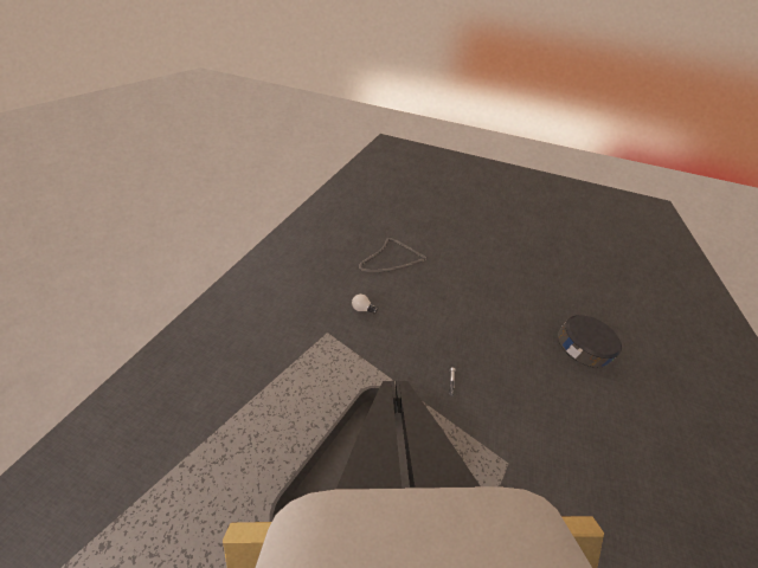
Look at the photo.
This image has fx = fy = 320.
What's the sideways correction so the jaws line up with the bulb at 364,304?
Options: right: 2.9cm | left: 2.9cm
left: 2.9cm
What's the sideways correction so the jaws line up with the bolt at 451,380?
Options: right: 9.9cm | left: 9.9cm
right: 9.9cm
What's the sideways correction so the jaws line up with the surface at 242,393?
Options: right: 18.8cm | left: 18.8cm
left: 18.8cm
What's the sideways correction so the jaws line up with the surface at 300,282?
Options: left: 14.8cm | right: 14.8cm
left: 14.8cm
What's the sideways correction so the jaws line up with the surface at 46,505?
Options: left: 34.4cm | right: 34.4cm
left: 34.4cm
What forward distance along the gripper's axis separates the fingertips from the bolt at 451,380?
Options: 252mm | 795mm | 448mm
252mm
